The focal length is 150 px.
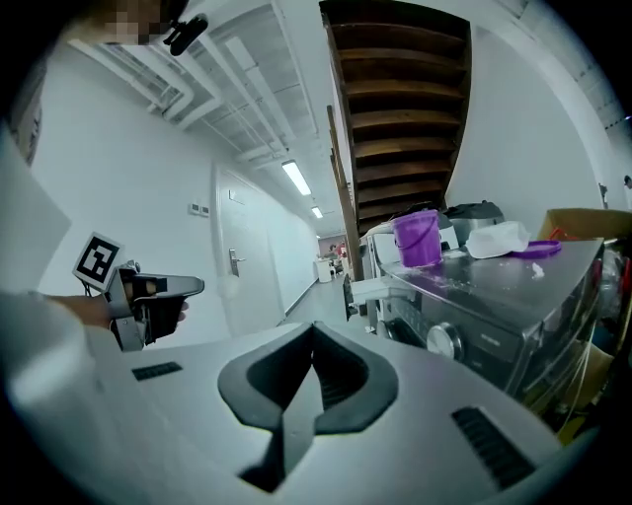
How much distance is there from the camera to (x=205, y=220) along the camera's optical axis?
1172 mm

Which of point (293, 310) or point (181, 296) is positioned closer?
point (181, 296)

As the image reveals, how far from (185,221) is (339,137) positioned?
175.1cm

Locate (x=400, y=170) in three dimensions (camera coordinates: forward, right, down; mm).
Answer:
(1391, 917, -882)

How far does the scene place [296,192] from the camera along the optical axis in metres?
3.684

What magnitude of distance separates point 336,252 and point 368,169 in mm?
3320

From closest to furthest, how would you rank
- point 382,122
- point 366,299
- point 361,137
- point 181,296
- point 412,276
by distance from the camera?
1. point 181,296
2. point 412,276
3. point 366,299
4. point 382,122
5. point 361,137

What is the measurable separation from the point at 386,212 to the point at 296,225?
8.574ft

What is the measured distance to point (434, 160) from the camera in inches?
51.53

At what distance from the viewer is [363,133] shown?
1119mm

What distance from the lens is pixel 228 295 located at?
1.278 m

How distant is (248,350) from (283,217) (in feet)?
10.733

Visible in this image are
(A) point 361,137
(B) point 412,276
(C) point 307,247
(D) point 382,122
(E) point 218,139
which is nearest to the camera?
(B) point 412,276

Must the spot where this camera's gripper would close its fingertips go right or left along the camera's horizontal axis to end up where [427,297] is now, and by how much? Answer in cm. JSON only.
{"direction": "right", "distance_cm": 19.7}

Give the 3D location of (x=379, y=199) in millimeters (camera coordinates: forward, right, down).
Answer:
(1707, 777, -628)

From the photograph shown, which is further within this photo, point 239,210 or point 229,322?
point 239,210

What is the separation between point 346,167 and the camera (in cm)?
182.8

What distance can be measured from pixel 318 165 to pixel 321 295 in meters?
2.764

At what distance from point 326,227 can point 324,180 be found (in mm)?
1778

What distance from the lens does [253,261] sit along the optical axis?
5.958ft

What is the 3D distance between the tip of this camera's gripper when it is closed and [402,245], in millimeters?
468

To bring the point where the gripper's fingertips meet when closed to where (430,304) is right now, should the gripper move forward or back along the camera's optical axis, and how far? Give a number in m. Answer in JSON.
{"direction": "forward", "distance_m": 0.100}

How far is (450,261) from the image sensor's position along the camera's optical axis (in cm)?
36.1

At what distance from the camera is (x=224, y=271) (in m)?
1.282

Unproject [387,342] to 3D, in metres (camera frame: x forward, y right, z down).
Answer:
(0.071, 0.040, 0.052)

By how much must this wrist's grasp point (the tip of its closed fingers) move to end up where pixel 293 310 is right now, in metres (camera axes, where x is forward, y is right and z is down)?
(2.489, -0.411, 1.041)
